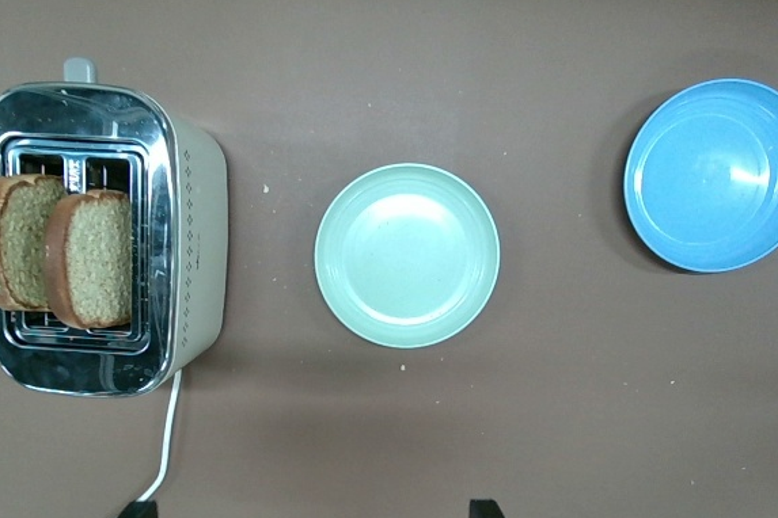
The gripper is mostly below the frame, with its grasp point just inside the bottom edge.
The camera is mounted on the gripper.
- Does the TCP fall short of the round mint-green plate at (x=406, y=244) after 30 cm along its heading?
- yep
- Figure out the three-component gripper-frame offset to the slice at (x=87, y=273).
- Travel 18.5 cm to the left, 7.1 cm up and 23.3 cm forward.
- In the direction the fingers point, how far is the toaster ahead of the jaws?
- 25.0 cm or so.
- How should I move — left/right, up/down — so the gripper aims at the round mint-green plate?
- Translate 7.3 cm to the right and 10.0 cm up.
